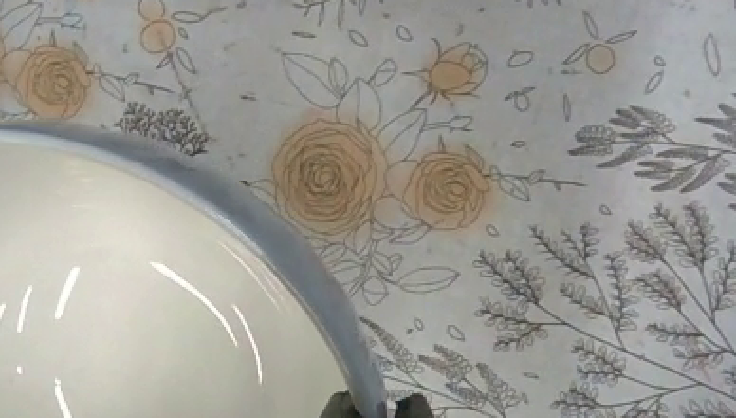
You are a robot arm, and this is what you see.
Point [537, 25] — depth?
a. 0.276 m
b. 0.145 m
a. 0.276 m

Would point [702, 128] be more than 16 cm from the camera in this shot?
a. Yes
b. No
a. Yes

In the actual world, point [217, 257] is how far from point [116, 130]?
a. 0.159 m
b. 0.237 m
a. 0.159 m

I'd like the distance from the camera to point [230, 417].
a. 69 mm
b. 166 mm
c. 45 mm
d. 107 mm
b. 166 mm

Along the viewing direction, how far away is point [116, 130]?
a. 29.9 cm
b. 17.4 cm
a. 29.9 cm

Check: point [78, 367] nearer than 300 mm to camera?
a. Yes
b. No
a. Yes

